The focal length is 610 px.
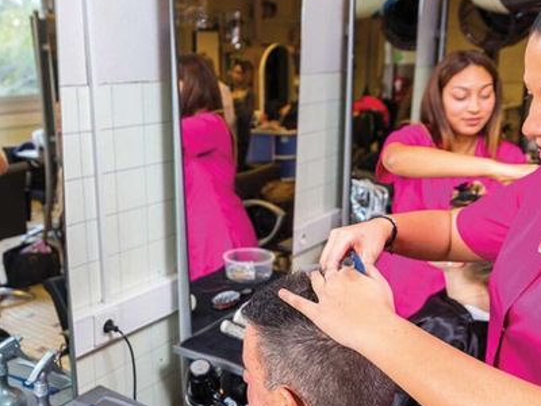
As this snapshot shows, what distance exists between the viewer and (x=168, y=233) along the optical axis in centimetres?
186

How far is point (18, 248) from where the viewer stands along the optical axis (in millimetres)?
1483

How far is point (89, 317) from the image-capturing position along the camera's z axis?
1.61 m

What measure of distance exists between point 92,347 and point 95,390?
5.1 inches

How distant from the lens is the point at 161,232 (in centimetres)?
184

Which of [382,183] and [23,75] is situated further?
[382,183]

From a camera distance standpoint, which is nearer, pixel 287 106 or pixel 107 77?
pixel 107 77

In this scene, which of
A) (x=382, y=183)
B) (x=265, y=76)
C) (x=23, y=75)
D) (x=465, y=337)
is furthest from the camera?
(x=382, y=183)

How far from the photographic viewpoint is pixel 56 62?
1440 mm

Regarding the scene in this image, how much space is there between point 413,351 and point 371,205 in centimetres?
201

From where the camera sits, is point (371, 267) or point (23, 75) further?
point (23, 75)

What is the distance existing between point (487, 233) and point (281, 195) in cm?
119

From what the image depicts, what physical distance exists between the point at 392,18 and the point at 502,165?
1.29 metres

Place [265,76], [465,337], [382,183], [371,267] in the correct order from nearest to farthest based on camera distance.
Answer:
[371,267], [465,337], [265,76], [382,183]

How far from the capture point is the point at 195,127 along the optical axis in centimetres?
184

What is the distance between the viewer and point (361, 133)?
2.66m

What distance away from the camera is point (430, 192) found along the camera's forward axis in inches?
83.7

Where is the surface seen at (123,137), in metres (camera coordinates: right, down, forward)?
(-0.39, -0.17, 1.66)

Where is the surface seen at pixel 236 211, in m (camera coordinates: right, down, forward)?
(-0.12, 0.03, 2.13)

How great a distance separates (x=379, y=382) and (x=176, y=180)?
0.98m

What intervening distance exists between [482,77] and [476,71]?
0.03m

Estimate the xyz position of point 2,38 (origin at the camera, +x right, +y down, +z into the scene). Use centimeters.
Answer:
(-57, -35, 137)

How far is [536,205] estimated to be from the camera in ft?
3.42
